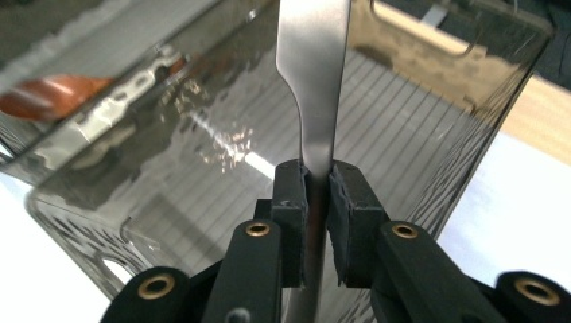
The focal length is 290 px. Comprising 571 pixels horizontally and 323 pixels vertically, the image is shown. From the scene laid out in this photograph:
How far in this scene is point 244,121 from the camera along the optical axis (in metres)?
0.233

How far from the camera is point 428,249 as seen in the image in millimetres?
62

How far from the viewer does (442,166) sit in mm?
208

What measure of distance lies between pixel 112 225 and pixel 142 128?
72mm

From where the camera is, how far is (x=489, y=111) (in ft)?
0.599

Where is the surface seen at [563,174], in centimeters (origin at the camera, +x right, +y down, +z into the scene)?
(20.0, 0.9, 20.9)

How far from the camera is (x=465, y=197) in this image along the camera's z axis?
0.671 ft

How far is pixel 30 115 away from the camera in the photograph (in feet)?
0.731

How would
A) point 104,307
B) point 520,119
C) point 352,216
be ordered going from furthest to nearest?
point 520,119, point 104,307, point 352,216

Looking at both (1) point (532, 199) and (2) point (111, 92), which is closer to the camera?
(2) point (111, 92)

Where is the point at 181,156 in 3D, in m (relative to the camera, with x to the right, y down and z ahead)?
(-0.074, -0.003, 0.210)

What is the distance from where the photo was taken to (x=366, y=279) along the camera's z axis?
0.076 metres

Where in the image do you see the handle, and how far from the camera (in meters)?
(313, 81), 0.086 meters

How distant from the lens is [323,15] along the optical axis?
3.18 inches

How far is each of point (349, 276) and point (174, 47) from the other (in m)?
0.165

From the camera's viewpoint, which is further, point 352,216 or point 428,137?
point 428,137

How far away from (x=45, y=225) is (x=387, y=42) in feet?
0.855

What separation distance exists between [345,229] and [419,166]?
0.166 m
